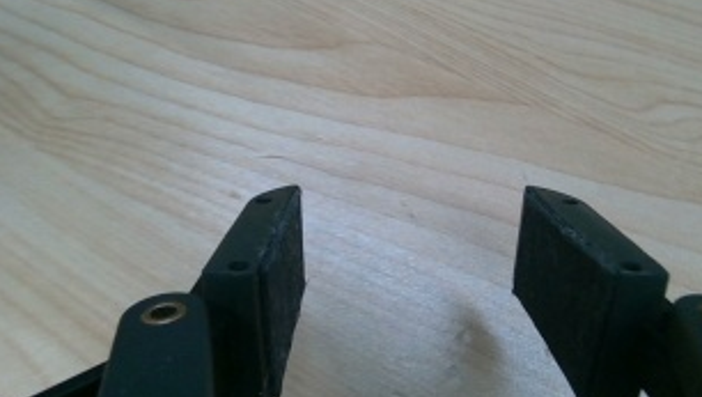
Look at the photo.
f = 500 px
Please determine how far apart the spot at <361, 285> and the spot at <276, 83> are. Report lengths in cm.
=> 7.2 cm
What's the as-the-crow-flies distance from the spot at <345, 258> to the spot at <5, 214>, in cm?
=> 9.0 cm
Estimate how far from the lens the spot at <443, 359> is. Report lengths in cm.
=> 11.5 cm
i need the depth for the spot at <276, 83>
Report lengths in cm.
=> 15.9 cm
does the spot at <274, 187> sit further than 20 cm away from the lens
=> No
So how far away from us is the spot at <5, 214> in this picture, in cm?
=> 13.3 cm
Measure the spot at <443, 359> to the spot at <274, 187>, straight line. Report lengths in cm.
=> 6.4 cm
